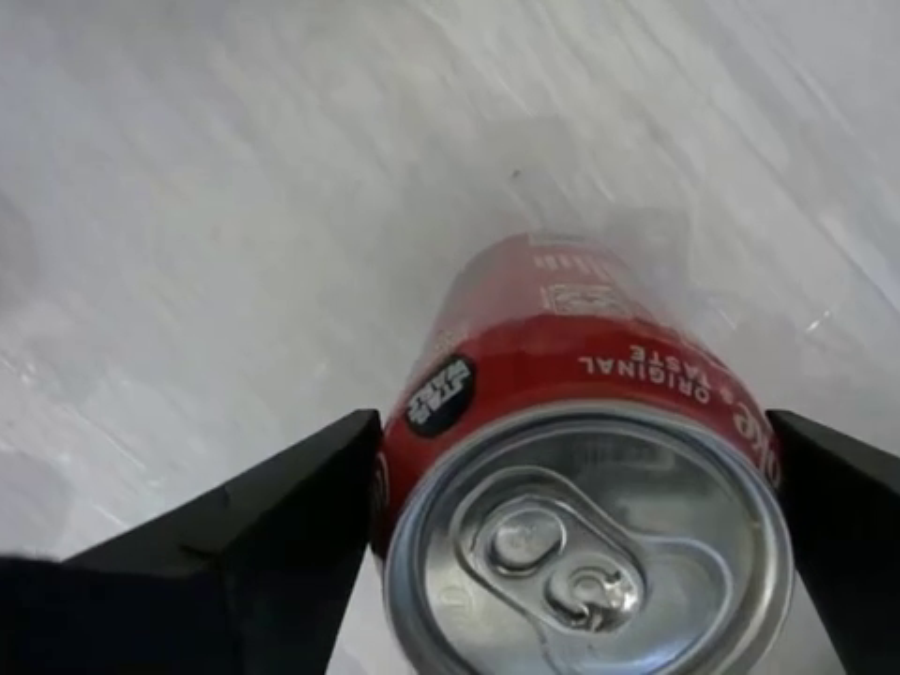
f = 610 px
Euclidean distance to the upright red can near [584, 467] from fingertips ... 2.9 centimeters
